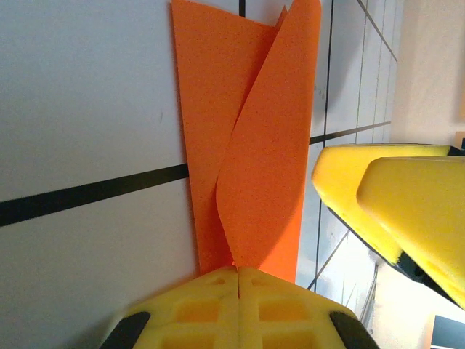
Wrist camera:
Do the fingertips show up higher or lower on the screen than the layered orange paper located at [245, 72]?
lower
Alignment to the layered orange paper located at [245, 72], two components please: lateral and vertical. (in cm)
0.3 right, 6.1 up
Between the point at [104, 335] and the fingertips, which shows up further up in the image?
the fingertips
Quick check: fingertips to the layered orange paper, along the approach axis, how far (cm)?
3.0
